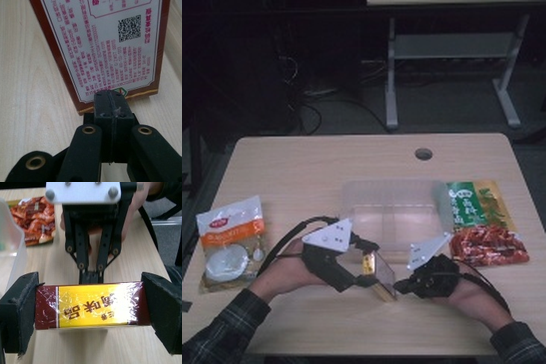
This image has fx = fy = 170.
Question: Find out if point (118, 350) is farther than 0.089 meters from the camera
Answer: yes

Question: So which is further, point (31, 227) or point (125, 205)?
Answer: point (31, 227)

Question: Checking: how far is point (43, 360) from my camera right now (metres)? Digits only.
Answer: 0.176

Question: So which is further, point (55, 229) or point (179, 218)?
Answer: point (179, 218)

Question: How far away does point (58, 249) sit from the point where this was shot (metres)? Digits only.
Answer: 0.279

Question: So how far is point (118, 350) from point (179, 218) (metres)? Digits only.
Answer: 1.467

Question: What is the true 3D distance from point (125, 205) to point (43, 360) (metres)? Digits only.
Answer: 0.176

